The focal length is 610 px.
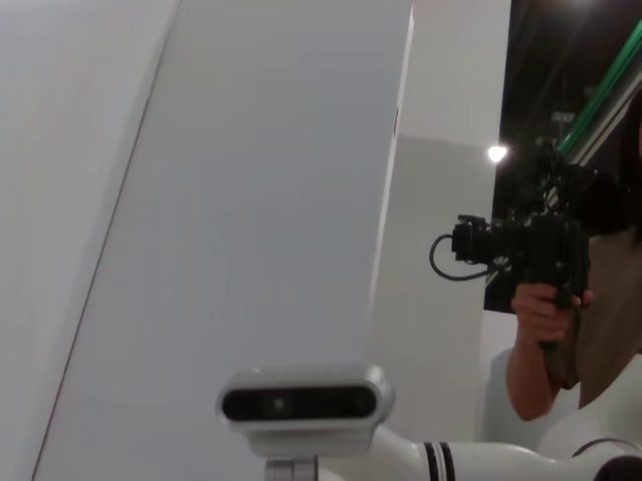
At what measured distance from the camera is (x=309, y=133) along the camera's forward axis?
3.049 ft

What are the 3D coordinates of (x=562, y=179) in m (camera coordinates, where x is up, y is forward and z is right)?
(0.133, 1.286, 0.517)

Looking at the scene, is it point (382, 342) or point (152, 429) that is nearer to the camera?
point (152, 429)

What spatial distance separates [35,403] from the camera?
0.759 m

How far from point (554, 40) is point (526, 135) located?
1.074 metres

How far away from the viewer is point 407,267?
187.0cm

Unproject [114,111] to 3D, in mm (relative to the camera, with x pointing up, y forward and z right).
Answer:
(186, 865, -280)

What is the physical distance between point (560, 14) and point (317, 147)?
133.35 inches

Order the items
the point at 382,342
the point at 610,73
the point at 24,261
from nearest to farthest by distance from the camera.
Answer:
the point at 24,261
the point at 382,342
the point at 610,73

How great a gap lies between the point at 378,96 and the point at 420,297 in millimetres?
993

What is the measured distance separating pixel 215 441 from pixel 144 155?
0.435 metres

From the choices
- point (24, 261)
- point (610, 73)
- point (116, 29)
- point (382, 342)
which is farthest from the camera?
point (610, 73)

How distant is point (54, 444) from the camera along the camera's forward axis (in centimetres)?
78.2

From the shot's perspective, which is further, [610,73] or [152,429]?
[610,73]

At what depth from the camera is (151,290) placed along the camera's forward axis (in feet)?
2.791

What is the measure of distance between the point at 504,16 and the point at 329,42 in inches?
57.55

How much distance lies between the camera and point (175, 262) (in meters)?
0.864

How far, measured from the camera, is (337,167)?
905mm

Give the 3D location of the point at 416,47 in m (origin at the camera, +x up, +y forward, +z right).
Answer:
(0.691, 2.164, 0.360)

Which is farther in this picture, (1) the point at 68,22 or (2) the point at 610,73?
(2) the point at 610,73

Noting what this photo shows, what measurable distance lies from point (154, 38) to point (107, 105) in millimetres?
187

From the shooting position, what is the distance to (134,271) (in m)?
0.862

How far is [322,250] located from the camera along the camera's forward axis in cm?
85.7
